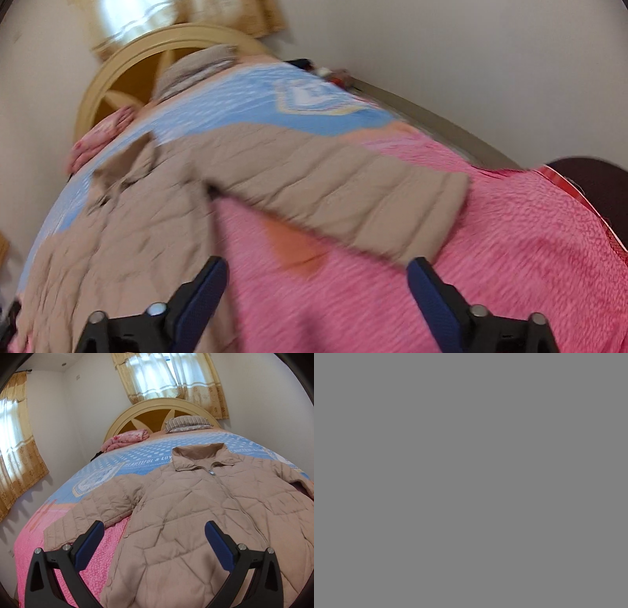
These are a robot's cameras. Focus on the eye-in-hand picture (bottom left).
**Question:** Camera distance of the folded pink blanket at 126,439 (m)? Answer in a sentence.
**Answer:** The range from the camera to the folded pink blanket at 126,439 is 1.28 metres.

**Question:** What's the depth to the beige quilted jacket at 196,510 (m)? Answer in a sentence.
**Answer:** The distance from the camera to the beige quilted jacket at 196,510 is 0.22 metres.

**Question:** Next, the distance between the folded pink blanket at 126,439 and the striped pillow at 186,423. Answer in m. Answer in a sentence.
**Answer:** The distance from the folded pink blanket at 126,439 to the striped pillow at 186,423 is 0.77 metres.

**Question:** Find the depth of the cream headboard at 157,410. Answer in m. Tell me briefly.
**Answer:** The depth of the cream headboard at 157,410 is 1.50 metres.

